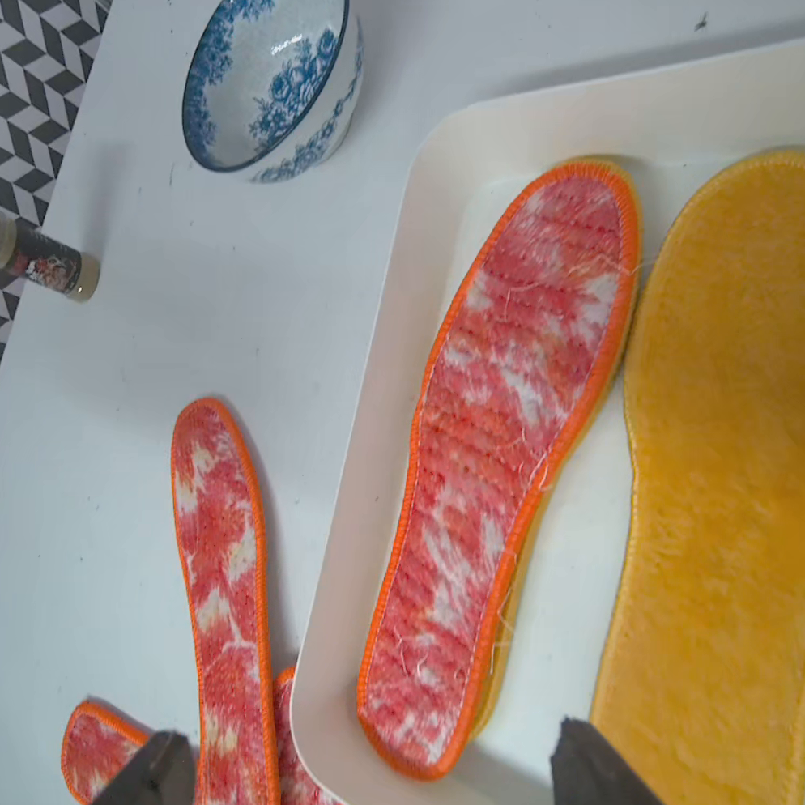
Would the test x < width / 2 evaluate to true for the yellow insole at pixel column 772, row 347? No.
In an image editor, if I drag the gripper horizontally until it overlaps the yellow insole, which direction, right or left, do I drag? Right.
